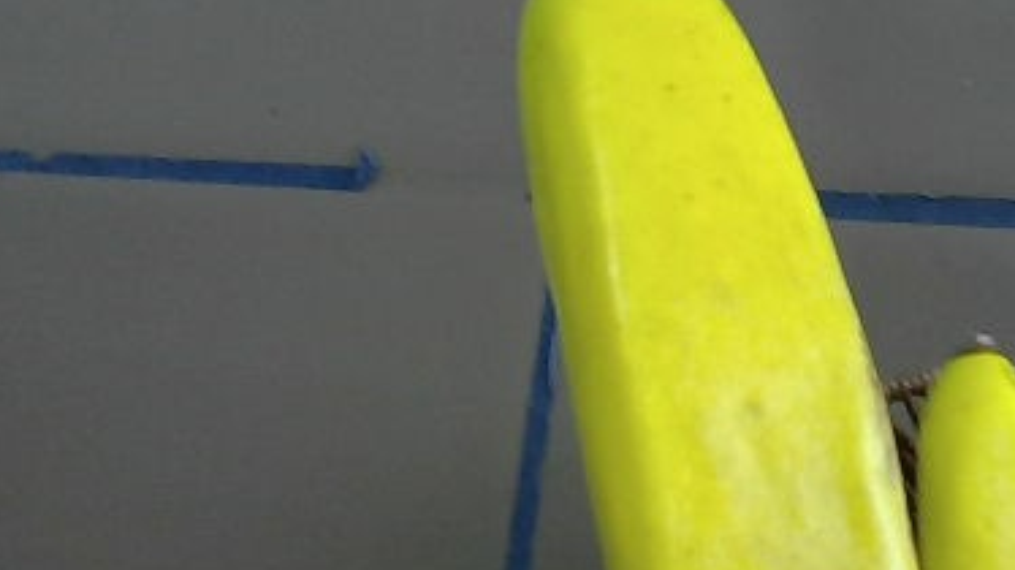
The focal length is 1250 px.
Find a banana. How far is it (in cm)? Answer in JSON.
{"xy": [731, 411], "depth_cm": 13.5}
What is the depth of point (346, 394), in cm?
48.9
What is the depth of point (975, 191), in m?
0.42
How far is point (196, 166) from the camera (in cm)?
53.6
